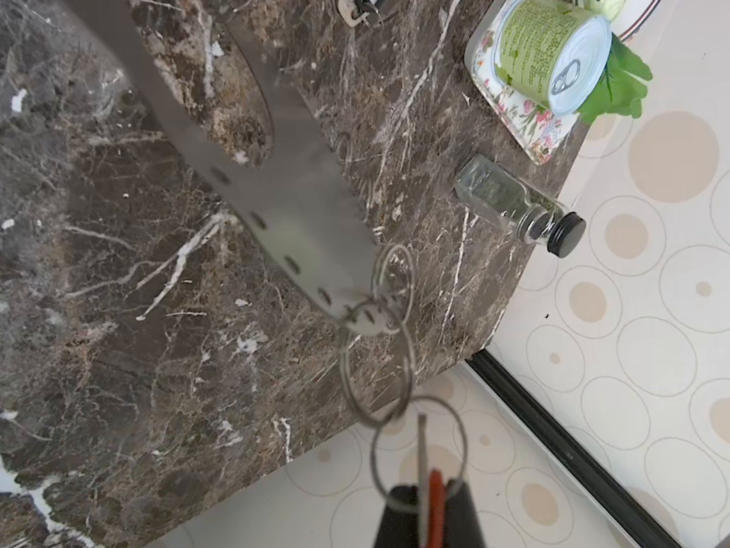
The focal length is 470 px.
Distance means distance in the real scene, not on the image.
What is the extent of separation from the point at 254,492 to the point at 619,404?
50.9cm

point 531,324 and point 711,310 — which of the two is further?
point 531,324

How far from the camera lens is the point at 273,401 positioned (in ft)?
1.527

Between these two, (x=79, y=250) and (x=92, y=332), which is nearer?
(x=79, y=250)

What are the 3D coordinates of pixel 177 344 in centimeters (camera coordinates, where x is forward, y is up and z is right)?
(35.1, -4.5, -12.8)

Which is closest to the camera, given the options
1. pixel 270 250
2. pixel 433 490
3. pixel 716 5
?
pixel 433 490

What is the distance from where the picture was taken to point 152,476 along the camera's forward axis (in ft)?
1.374

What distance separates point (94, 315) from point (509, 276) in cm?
52.2

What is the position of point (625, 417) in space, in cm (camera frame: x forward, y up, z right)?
(64.7, -19.7, 38.3)

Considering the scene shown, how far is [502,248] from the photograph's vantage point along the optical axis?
595 mm

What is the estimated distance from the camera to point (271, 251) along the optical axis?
0.351 m

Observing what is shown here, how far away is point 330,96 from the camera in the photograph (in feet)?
0.990

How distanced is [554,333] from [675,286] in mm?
200

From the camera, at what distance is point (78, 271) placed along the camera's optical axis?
0.907 feet

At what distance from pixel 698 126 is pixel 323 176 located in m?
0.462

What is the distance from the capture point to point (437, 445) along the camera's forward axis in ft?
2.290

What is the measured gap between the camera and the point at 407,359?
0.596 m

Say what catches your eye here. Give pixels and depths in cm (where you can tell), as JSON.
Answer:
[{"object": "red key", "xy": [435, 524], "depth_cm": 8.5}, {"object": "keyring", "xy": [301, 206]}, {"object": "can", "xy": [549, 47], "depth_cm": 32.1}]
